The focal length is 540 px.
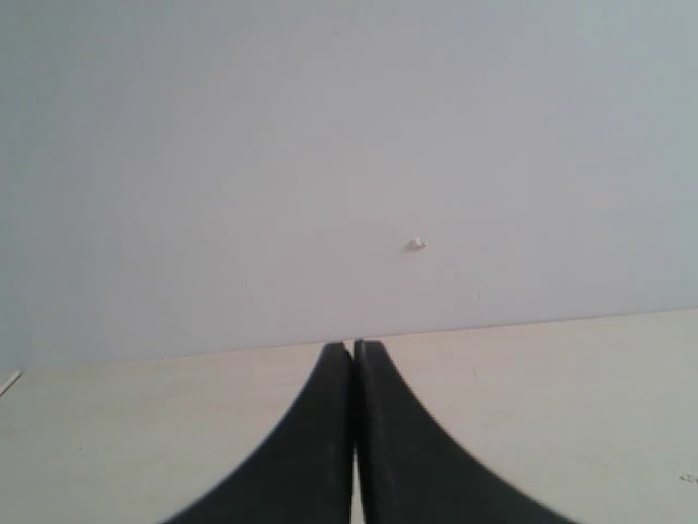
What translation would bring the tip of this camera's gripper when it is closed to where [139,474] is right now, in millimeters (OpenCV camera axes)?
(-189, 181, 368)

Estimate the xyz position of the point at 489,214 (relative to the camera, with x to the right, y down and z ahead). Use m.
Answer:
(0.175, -0.029, 0.660)

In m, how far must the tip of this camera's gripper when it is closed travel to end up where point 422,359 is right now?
0.555

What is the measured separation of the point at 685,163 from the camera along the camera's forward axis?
0.656m

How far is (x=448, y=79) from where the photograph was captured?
1.943 feet

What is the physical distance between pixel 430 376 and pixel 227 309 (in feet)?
0.863

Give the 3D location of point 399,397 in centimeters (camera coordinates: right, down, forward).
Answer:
(0.9, 2.7, 9.0)

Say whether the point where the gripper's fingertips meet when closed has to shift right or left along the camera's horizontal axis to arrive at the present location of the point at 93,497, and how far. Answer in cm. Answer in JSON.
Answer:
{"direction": "left", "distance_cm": 21.8}

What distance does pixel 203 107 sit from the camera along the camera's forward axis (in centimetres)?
58.1

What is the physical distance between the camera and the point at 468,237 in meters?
0.670

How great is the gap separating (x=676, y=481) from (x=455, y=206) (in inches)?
13.63

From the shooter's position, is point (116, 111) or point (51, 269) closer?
point (116, 111)

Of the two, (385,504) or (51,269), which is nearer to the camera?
(385,504)

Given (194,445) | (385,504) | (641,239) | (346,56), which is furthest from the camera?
(641,239)

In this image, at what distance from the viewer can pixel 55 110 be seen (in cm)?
56.9

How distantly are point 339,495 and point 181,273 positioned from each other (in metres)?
0.623

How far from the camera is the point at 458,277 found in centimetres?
69.1

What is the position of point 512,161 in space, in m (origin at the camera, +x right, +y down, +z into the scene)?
(0.195, -0.091, 0.636)

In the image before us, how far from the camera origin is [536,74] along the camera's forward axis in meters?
0.599

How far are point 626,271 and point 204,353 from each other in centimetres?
56.1

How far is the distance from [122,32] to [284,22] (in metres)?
0.162

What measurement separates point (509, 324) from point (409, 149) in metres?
0.285

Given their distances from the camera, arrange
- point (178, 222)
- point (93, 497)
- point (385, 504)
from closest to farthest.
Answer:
1. point (385, 504)
2. point (93, 497)
3. point (178, 222)

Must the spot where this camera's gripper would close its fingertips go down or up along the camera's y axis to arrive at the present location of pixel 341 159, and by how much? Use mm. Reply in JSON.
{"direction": "up", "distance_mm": 121}

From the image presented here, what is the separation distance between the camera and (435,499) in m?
0.062

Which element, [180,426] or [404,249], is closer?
[180,426]

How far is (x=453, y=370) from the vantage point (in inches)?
24.67
